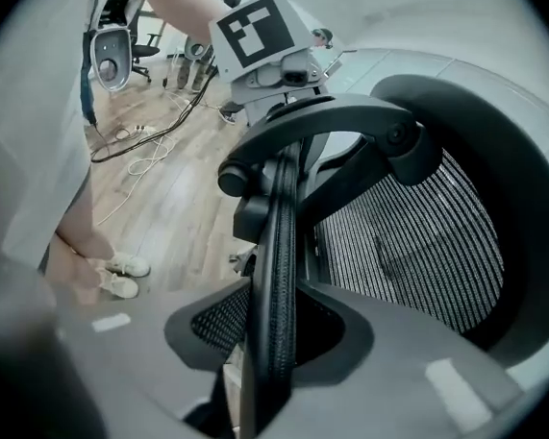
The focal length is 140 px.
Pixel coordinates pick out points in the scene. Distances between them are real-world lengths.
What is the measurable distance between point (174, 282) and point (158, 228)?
0.352 metres

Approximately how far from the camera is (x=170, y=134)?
1.097m

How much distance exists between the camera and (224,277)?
0.903 meters

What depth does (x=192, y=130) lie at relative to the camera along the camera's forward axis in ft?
4.266

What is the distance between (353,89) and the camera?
1.414 metres

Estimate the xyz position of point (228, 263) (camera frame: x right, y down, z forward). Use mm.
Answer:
(-318, 309, 965)

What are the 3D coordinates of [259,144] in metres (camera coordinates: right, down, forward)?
(-0.014, -0.066, 0.118)

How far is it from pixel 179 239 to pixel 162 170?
0.584 metres

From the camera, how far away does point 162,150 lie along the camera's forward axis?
0.980m

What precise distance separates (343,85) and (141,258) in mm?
3139

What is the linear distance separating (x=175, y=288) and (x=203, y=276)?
0.597 feet

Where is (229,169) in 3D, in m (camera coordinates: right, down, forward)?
(-0.045, -0.049, 0.135)

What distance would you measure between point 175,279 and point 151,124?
1444mm

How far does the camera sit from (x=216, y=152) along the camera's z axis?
1377 mm

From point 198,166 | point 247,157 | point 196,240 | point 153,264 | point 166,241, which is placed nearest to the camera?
point 247,157

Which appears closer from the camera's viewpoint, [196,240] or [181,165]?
[196,240]

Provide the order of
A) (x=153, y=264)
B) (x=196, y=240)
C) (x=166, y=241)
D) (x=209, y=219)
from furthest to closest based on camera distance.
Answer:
1. (x=209, y=219)
2. (x=196, y=240)
3. (x=166, y=241)
4. (x=153, y=264)

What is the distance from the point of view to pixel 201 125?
1.414 m

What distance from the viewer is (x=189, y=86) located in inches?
62.68

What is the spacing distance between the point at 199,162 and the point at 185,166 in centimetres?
15.1

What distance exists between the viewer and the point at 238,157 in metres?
0.129

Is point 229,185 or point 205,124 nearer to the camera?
point 229,185

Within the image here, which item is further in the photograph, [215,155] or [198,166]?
[215,155]
